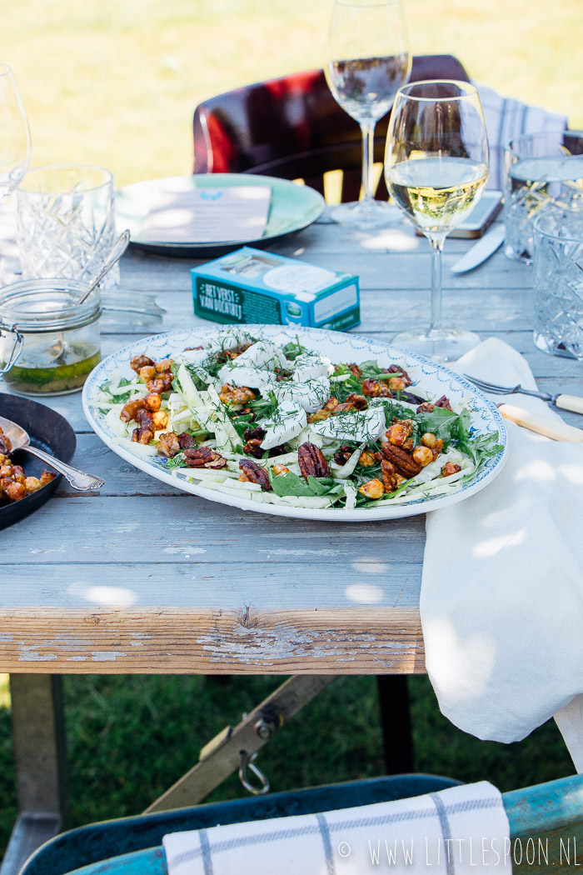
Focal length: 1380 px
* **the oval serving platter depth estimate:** 1.034 meters.
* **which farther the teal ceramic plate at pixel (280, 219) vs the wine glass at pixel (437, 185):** The teal ceramic plate.
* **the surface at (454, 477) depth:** 0.876 meters.
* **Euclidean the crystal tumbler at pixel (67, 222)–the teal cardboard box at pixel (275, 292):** 0.205 meters.
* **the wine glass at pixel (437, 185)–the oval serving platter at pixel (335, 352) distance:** 0.147 meters.
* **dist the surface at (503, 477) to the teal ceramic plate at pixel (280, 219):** 0.507 meters.
